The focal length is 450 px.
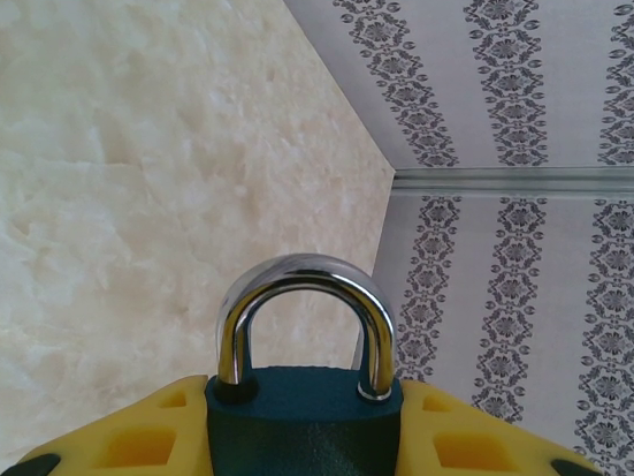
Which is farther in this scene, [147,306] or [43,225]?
[147,306]

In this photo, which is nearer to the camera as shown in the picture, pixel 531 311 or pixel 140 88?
pixel 140 88

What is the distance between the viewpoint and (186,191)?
1.272ft

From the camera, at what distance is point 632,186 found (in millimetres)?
677

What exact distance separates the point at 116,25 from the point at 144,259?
0.17 meters

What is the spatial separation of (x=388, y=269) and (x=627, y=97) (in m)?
0.42

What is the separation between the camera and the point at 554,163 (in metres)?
0.71

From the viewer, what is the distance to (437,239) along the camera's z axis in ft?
2.61

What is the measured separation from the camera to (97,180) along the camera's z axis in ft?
1.03

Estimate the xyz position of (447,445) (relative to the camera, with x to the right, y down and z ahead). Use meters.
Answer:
(0.020, 0.033, 0.071)

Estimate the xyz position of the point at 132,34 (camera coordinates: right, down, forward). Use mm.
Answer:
(-137, -151, 330)

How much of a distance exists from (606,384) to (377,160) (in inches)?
17.71

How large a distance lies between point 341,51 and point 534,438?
0.57 m

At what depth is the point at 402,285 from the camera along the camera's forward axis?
0.79 meters

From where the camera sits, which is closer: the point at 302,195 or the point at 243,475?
the point at 243,475

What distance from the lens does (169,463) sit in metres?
0.06

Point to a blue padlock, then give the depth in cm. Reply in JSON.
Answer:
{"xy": [305, 436], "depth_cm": 7.5}

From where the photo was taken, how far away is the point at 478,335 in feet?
2.32
